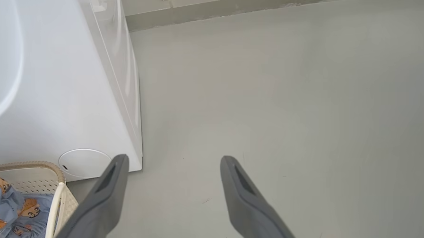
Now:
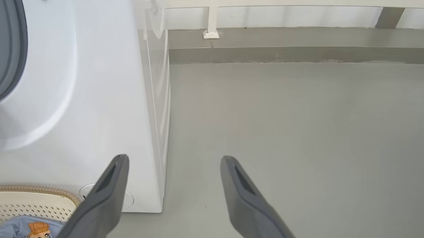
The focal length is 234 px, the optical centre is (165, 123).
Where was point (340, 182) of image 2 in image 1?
[302, 115]
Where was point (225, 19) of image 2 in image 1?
out of view
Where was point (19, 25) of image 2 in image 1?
out of view
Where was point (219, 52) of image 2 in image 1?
[179, 12]
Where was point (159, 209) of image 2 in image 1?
[139, 167]
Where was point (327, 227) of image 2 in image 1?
[293, 155]
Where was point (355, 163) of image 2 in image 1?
[315, 95]
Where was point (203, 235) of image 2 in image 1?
[183, 182]
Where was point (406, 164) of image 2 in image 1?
[362, 89]
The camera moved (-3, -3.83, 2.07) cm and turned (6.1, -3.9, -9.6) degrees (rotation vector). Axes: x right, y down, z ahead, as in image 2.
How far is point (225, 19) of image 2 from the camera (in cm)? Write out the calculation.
Match in image 1: out of view, so can't triangulate
Depth by eye ≈ 111.5 cm
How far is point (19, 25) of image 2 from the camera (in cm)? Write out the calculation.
Match in image 1: out of view, so can't triangulate
Depth by eye ≈ 26.1 cm
